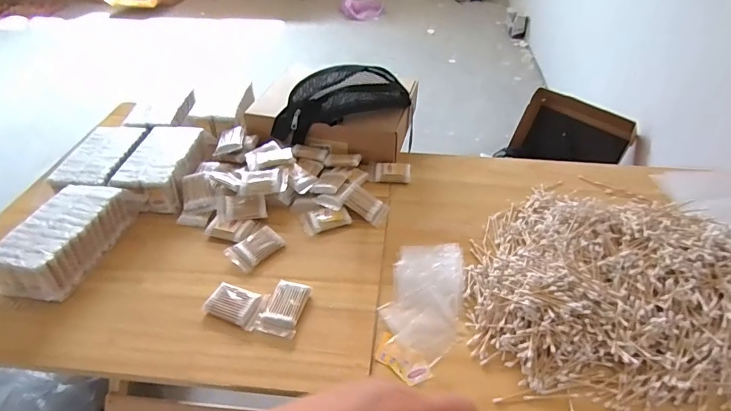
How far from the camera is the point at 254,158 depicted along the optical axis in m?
0.90

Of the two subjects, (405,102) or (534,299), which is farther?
(405,102)

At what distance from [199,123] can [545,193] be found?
2.561 ft

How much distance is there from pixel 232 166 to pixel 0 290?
0.46 m

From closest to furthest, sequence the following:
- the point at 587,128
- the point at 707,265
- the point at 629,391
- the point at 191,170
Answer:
the point at 629,391 → the point at 707,265 → the point at 191,170 → the point at 587,128

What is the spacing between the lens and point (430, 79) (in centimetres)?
267.3

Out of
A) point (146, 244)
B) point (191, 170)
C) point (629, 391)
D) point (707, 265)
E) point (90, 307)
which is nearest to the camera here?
point (629, 391)

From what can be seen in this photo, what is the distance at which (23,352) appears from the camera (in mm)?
672

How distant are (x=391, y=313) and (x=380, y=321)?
2.1cm

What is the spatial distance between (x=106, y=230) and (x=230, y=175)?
24.7cm

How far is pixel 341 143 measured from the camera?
38.72 inches

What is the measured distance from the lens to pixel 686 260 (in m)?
0.65

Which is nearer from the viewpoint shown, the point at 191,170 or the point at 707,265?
the point at 707,265

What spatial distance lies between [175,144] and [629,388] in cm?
91.8

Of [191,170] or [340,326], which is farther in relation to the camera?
[191,170]

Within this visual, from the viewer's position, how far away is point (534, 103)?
1606 mm

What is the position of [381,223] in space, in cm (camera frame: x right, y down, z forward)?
(3.1, 3.4, 83.5)

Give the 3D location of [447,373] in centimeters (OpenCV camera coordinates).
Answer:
(11.7, 23.7, 61.6)

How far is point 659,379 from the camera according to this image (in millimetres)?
584

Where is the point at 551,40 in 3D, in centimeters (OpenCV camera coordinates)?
(106.2, -94.7, 249.7)

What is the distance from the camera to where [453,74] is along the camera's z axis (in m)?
2.69

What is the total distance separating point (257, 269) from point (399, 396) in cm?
56.9

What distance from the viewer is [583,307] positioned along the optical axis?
63.1cm
